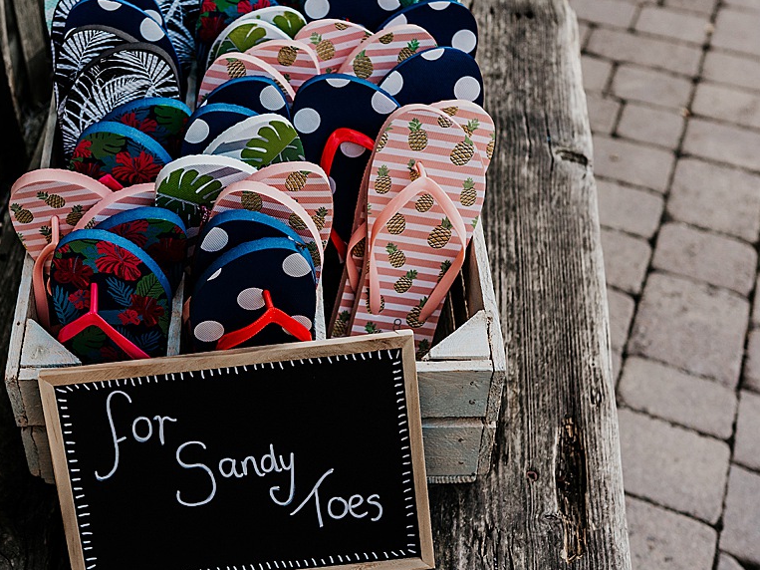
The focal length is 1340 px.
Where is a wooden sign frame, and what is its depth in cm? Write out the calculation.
Position in the image: (228, 365)
Opposite edges: (56, 476), (422, 444)
Size in pixels = √((422 − 56)² + (476 − 444)²) = 367 px
Actual size ≈ 25.4 cm
Depth = focal length × actual size / size in pixels = 1340 × 25.4 / 367 = 92.7 cm
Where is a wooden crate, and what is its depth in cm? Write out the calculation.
Position in the image: (439, 375)
Opposite edges: (5, 371), (503, 375)
Size in pixels = √((503 − 5)² + (375 − 371)²) = 498 px
Actual size ≈ 35.5 cm
Depth = focal length × actual size / size in pixels = 1340 × 35.5 / 498 = 95.5 cm
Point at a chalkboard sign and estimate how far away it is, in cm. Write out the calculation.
Position in the image: (240, 467)
Opposite edges: (57, 483), (420, 451)
Size in pixels = √((420 − 57)² + (483 − 451)²) = 364 px
Actual size ≈ 25.7 cm
Depth = focal length × actual size / size in pixels = 1340 × 25.7 / 364 = 94.6 cm
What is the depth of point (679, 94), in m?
2.10
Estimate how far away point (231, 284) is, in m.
0.93
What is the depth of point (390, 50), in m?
1.09
